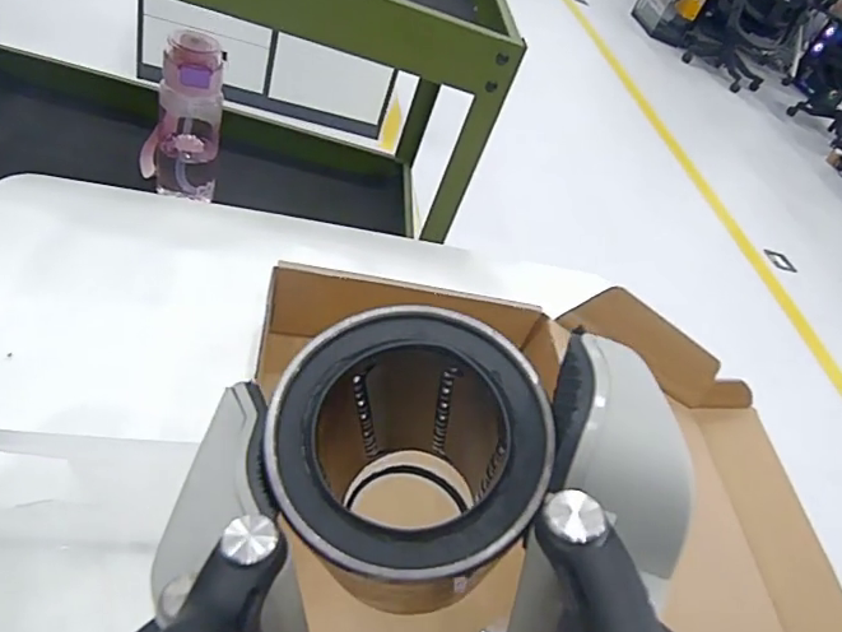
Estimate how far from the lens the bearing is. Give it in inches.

4.5 in

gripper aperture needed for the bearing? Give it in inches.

2.0 in

